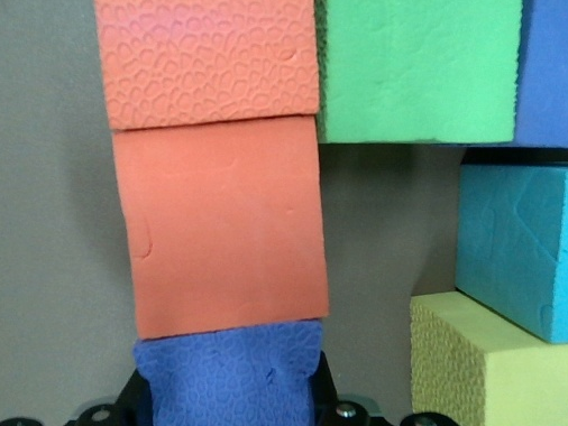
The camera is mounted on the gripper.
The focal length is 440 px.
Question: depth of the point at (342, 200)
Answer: 0.194 m

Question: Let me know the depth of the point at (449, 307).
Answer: 0.190 m

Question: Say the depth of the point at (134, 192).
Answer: 0.119 m

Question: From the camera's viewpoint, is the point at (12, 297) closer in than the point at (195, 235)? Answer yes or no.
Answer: no

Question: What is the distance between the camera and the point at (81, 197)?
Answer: 0.176 m

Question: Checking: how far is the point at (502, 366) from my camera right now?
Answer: 0.149 m

